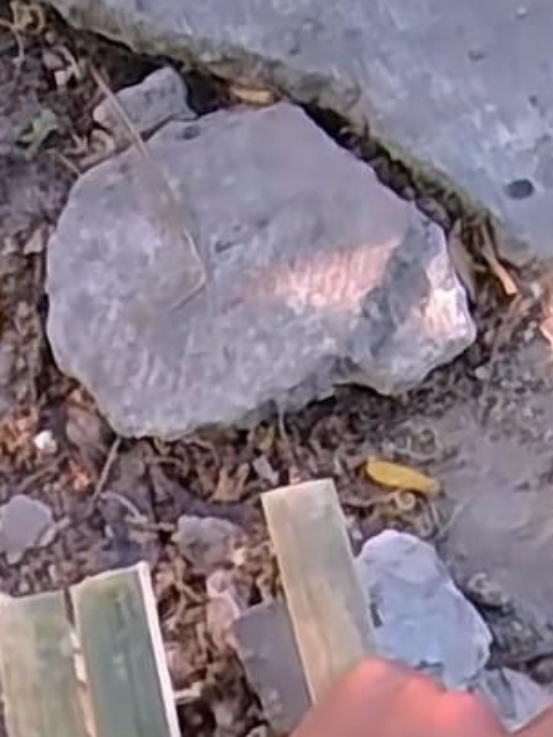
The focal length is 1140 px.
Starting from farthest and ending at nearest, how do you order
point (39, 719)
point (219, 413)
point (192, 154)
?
1. point (192, 154)
2. point (219, 413)
3. point (39, 719)

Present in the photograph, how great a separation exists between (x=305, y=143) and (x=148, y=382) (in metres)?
0.17

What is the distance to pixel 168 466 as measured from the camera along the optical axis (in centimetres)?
60.9

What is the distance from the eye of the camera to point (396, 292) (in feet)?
2.00

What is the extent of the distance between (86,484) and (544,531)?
9.39 inches

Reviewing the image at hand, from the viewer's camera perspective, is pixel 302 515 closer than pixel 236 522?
Yes

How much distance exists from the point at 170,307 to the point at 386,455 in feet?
0.46

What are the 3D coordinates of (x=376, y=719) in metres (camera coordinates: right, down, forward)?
(0.039, 0.135, 0.462)

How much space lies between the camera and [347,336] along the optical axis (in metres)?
0.60

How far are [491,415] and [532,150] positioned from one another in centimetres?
16.2

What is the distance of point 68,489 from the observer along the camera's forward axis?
0.62 m

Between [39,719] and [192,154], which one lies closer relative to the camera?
[39,719]

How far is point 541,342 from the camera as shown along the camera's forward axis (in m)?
0.62

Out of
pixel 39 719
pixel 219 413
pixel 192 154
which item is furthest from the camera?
pixel 192 154

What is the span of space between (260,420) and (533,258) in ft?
0.59

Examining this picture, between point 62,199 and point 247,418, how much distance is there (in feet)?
0.60

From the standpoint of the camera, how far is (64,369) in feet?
2.05

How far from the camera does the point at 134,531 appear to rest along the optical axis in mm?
606

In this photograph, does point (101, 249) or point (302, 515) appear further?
point (101, 249)

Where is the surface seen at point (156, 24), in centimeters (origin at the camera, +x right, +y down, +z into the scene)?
(-7.2, -20.4, 66.1)

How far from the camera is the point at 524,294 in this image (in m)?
0.63

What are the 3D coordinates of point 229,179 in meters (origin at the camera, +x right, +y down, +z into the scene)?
(-0.027, -0.108, 0.649)

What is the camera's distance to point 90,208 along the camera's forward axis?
0.66 m
